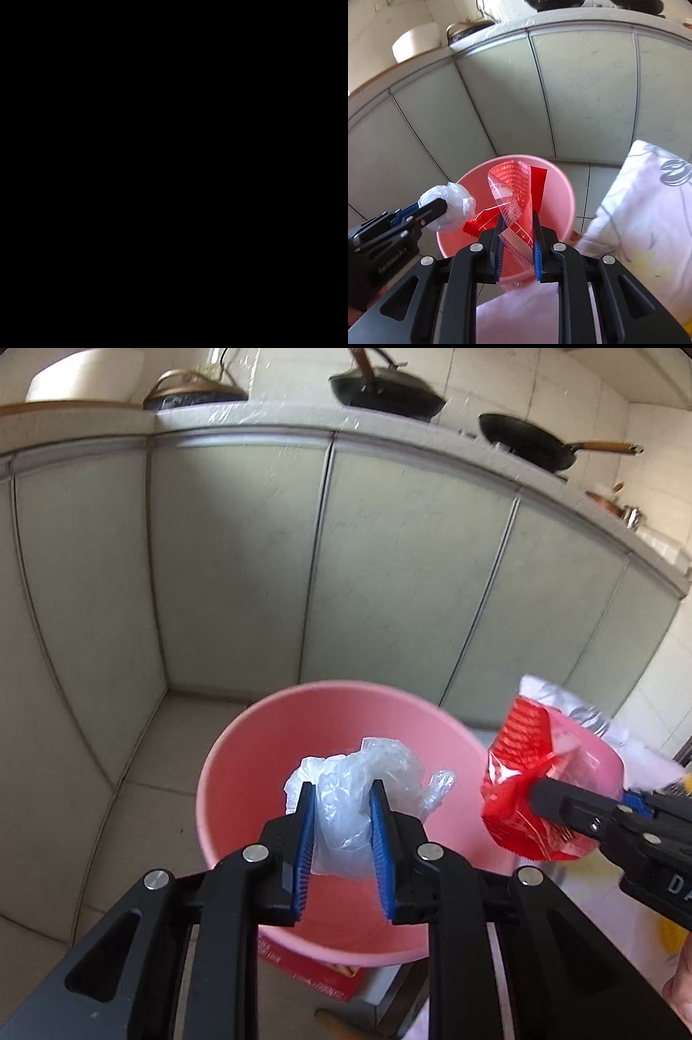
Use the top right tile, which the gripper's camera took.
Q1. camera to the red printed wrapper @ (516, 195) distance pls
Tell me briefly.
A1. Close to 12.2 cm.

Q2. camera to the surface at (410, 135) distance pls
Tell me briefly.
A2. Close to 50.1 cm.

Q3. camera to the surface at (556, 95) distance pls
Tell me briefly.
A3. Close to 62.1 cm.

